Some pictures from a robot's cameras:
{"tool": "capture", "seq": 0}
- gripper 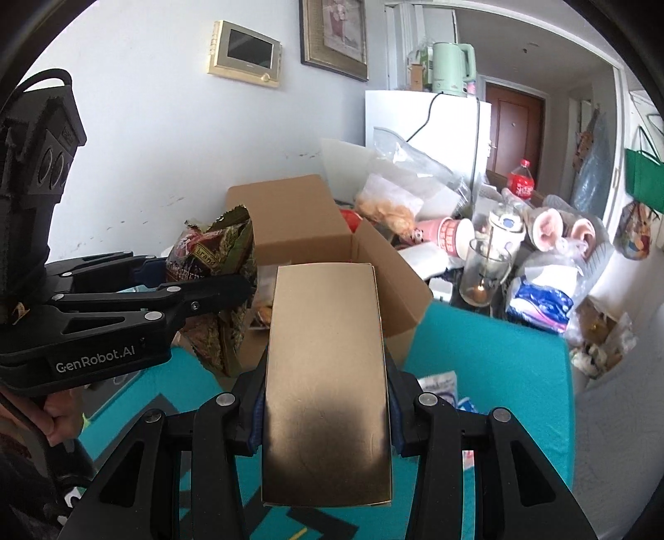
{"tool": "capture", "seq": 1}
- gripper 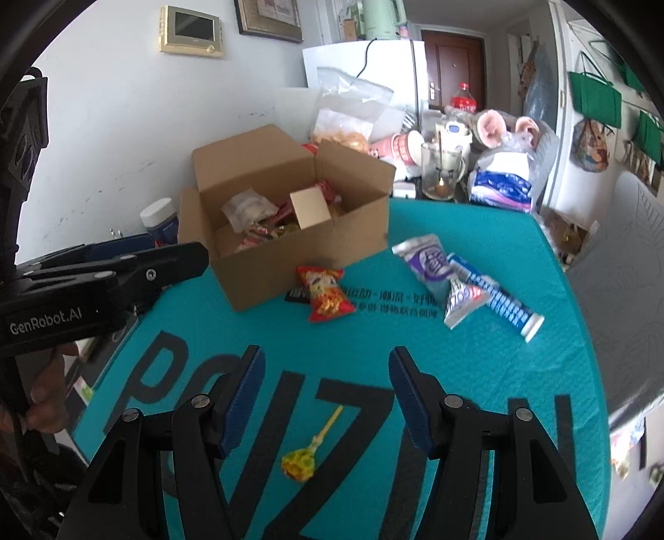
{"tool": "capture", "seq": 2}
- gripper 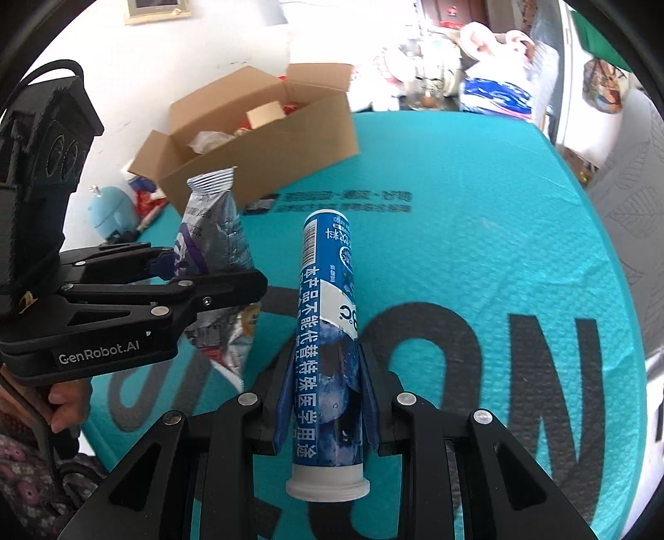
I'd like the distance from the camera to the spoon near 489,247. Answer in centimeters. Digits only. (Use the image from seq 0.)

41.8

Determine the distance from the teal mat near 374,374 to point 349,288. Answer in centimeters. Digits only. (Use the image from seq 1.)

11.9

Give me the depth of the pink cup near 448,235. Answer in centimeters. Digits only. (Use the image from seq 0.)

47.2

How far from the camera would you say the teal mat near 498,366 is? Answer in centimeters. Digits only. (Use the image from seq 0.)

30.2

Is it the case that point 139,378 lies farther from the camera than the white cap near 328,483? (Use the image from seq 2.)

yes

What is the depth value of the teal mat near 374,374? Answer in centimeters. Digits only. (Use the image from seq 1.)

22.7

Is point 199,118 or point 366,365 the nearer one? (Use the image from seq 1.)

point 366,365

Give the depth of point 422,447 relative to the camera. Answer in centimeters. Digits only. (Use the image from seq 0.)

6.3

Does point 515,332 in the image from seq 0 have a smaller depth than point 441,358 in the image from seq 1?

no

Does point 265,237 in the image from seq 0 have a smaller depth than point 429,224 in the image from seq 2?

no

